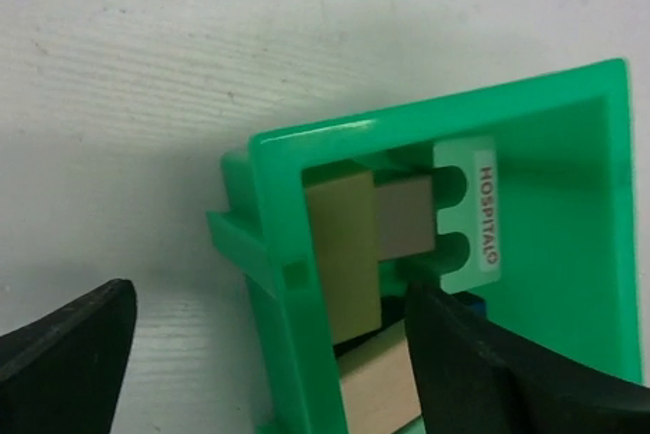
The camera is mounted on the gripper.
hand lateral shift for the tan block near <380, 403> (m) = 0.036 to the right
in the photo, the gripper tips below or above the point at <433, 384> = above
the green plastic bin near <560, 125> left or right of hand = right
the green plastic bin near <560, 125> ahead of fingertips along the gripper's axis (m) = 0.069
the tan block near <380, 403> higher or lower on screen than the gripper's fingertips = lower
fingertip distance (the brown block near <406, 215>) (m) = 0.080
